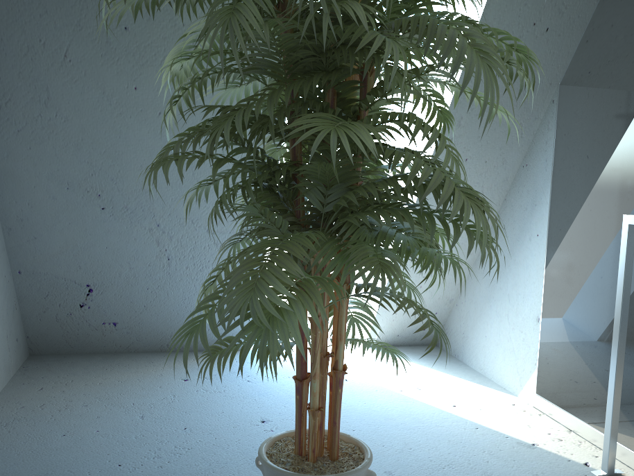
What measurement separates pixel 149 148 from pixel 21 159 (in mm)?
482

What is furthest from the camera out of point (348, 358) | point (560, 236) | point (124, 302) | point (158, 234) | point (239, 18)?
point (348, 358)

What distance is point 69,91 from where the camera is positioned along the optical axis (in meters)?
2.21

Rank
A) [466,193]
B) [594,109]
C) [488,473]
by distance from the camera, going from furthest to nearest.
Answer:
1. [594,109]
2. [488,473]
3. [466,193]

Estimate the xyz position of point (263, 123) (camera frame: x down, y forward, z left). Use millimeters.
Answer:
(-250, 1342, 116)

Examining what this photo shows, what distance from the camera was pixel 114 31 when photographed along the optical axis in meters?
2.09

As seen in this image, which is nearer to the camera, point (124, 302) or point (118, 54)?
point (118, 54)

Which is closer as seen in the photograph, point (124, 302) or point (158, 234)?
point (158, 234)

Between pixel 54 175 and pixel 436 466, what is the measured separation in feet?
5.89

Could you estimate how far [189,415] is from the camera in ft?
7.86

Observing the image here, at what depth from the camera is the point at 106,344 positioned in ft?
10.3

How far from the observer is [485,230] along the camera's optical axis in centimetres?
105

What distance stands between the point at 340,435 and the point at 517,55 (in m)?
1.06

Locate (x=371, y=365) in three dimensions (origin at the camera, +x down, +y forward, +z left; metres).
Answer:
(0.66, 3.17, -0.28)

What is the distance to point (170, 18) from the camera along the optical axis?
82.3 inches

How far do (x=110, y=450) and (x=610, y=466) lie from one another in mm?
1665

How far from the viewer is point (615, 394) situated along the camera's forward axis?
2.00m

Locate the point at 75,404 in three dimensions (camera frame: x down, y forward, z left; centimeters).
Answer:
(67, 247, 97)

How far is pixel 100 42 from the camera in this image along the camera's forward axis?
6.91 feet

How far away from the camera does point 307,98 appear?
58.7 inches

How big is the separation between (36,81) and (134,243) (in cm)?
83

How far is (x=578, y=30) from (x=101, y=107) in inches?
72.2

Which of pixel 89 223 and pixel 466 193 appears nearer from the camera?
pixel 466 193
